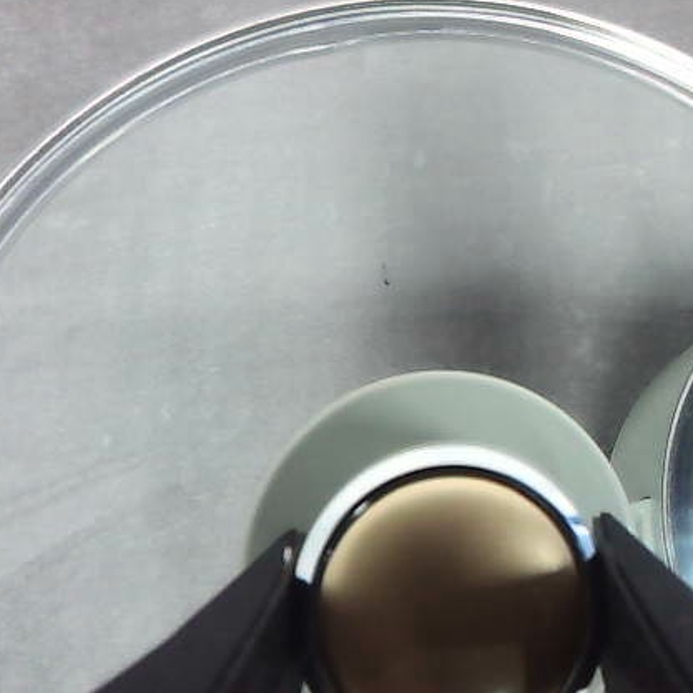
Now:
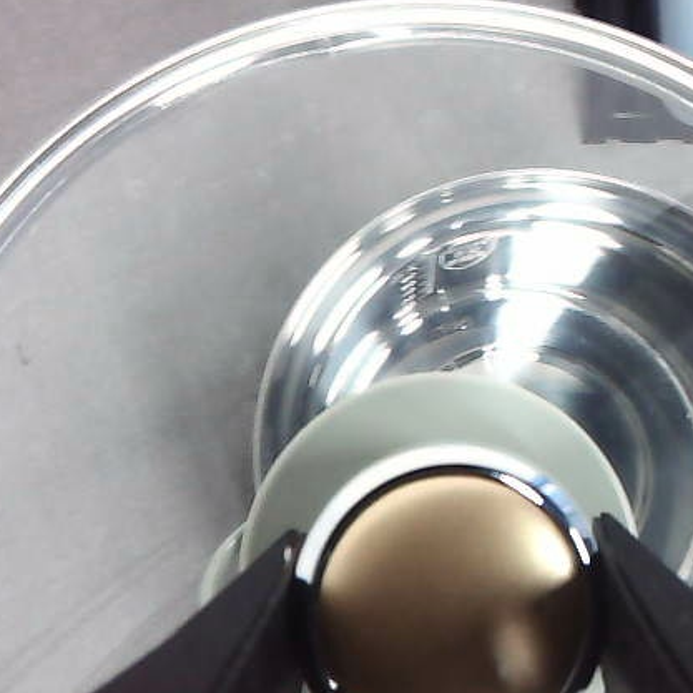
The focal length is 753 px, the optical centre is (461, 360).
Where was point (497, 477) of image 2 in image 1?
moved
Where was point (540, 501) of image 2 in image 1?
moved
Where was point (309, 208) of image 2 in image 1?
[670, 211]
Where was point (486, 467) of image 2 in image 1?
moved
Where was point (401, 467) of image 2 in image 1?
moved
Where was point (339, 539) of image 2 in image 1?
moved
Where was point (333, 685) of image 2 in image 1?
on the gripper
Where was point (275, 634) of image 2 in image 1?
on the gripper
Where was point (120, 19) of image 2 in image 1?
out of view
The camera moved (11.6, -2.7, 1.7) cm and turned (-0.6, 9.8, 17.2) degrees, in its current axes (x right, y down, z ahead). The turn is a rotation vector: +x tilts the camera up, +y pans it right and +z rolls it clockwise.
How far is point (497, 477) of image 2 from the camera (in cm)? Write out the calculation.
In image 1: it moved, so can't triangulate
Estimated depth ≈ 10.8 cm
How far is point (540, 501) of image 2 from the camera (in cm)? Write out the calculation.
In image 1: it moved, so can't triangulate
Estimated depth ≈ 10.8 cm
